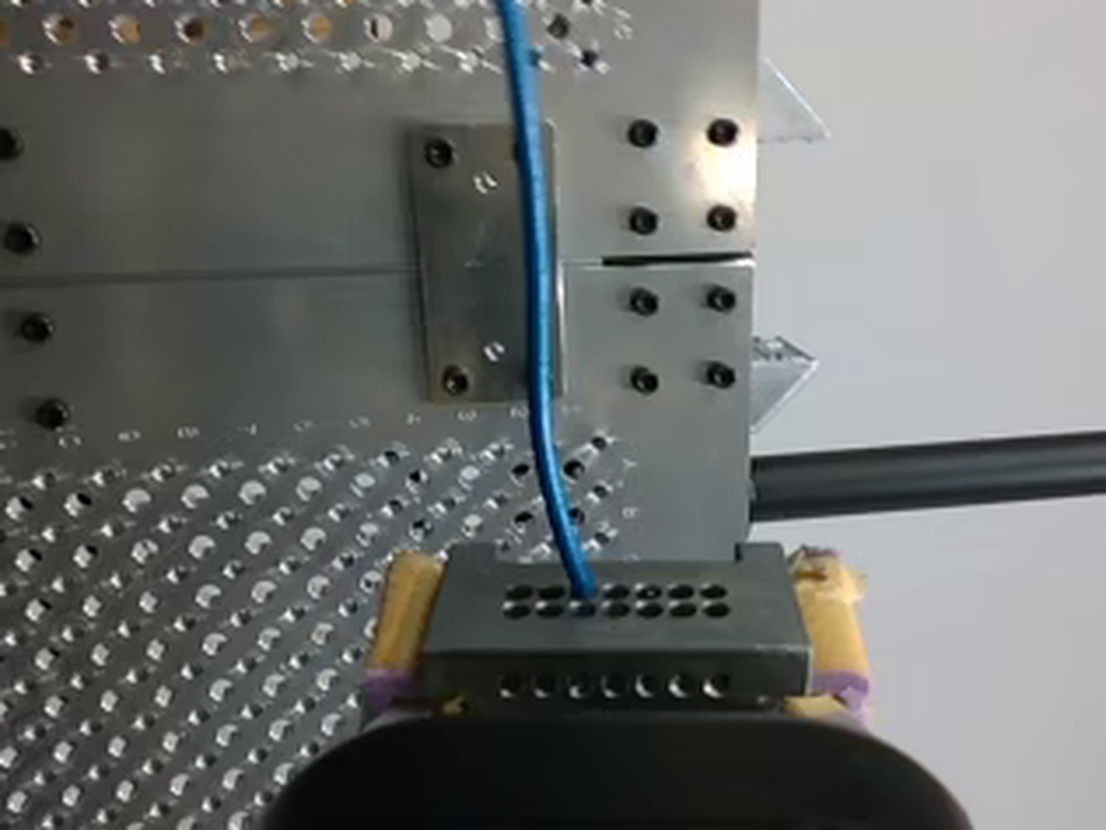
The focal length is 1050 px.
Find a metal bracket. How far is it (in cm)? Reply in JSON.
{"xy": [460, 155], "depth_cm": 36.4}
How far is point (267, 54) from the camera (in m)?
0.350
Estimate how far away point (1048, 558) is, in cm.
48.8
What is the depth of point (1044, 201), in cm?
43.7
